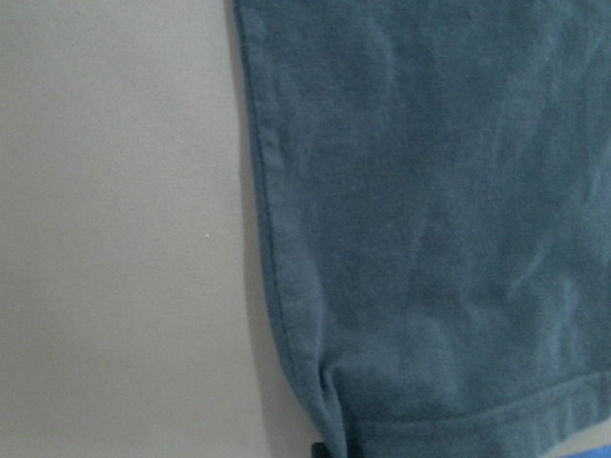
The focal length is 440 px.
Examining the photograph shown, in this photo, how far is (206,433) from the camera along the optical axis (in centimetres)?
14.6

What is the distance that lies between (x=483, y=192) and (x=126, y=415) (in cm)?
14.9

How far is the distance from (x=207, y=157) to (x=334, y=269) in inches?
2.30

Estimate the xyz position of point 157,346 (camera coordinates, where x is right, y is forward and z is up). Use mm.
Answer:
(-47, 140, -36)

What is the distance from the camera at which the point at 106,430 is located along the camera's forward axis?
0.450 ft

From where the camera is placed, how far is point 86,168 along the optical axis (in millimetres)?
132

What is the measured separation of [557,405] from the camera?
187 mm

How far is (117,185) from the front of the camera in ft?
0.44

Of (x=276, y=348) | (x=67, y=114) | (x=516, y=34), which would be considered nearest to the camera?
(x=67, y=114)

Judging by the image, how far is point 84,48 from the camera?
13.0 cm

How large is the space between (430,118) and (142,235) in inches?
4.27

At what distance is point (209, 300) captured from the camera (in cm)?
14.4

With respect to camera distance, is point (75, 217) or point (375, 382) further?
point (375, 382)

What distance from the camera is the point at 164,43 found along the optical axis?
136 mm

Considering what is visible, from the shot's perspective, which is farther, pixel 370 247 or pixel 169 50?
pixel 370 247

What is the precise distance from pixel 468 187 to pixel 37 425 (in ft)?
0.54

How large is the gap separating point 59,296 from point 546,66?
0.20 meters

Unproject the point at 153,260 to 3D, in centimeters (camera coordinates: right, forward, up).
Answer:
(-4.8, 13.9, -0.9)

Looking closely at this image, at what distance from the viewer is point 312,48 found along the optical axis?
150 millimetres

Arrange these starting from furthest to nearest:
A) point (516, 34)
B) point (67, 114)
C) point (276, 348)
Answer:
point (516, 34)
point (276, 348)
point (67, 114)

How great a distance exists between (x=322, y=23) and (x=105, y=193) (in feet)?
0.29

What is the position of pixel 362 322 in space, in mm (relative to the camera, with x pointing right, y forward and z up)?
(21, 162, -33)

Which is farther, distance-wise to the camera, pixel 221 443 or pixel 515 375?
pixel 515 375
